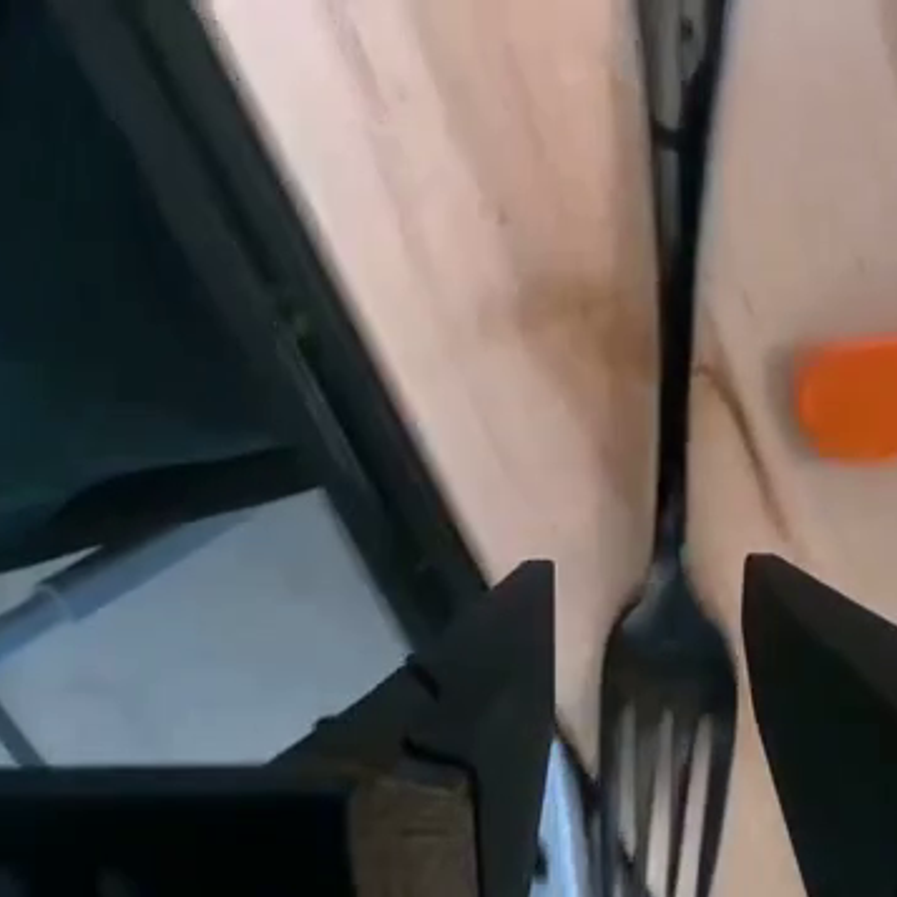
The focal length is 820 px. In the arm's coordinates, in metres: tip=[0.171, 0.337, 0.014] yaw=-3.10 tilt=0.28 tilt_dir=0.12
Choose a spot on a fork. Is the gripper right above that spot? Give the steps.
Fork: at (667, 654)
Where the gripper would land: (677, 525)
Error right in the image ≈ 0.000 m
Error up in the image ≈ -0.024 m
Image right, in the arm's axes = (cos(yaw), sin(yaw)) = (cos(-3.10), sin(-3.10)) = (-0.999, -0.042)
Image up, in the arm's axes = (-sin(yaw), cos(yaw)) = (0.042, -0.999)
Move = error right * image right + error up * image up = 0.000 * (-0.999, -0.042) + (-0.024) * (0.042, -0.999) = (-0.001, 0.024) m
Target = tip + move = (0.171, 0.337) + (-0.001, 0.024) = (0.170, 0.361) m
Length of the move = sqrt((-0.001)^2 + 0.024^2) = 0.024 m
Lined up (within 0.02 m)? 0.024 >= 0.02, so no
